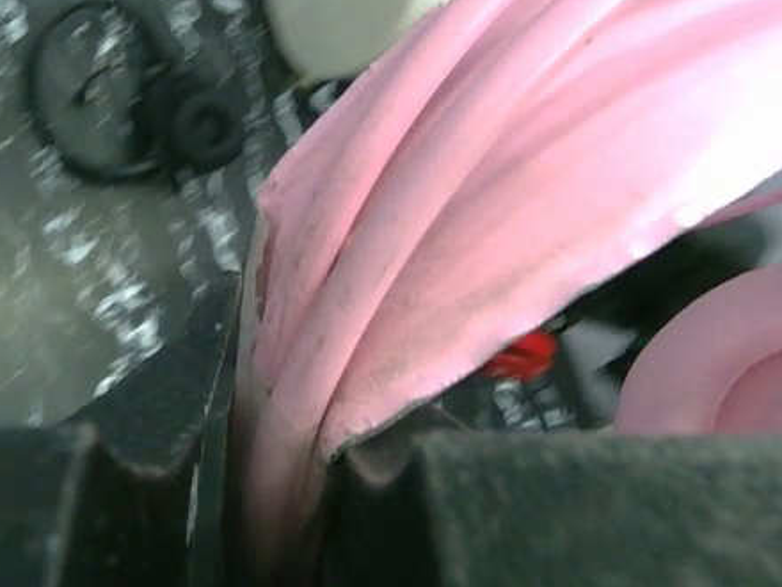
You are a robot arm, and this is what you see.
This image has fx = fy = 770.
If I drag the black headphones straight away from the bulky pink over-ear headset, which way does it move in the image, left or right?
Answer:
left
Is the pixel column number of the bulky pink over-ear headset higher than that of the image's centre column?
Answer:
yes
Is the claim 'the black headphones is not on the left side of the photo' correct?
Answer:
no
